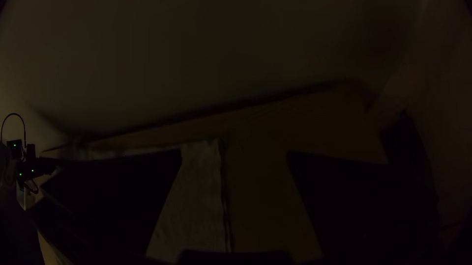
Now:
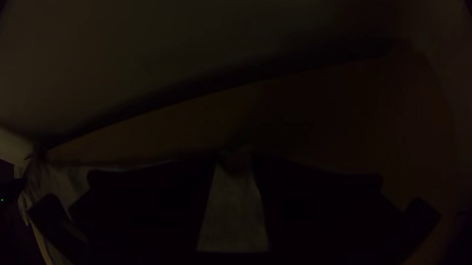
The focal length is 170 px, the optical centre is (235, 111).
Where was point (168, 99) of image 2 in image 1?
[185, 120]
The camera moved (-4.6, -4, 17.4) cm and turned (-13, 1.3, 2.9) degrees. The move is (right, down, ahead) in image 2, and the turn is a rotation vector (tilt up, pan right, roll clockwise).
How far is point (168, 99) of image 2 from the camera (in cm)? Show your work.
Match in image 1: (185, 120)
Lens distortion: small
Without the rotation = (185, 120) rotated by (13, -1.3, -2.9) degrees = (180, 84)
Disparity in y = 84 - 99 = -15 px
Pixels from centre = 84 - 111 = -27 px
Depth = (focal length · move down - pixels from centre · move ahead) / disparity = (170 · (-4) - (-27) · 17.4) / (-15) = (-680 - (-469.8)) / (-15) = -210.2 / (-15) = 14.0 cm
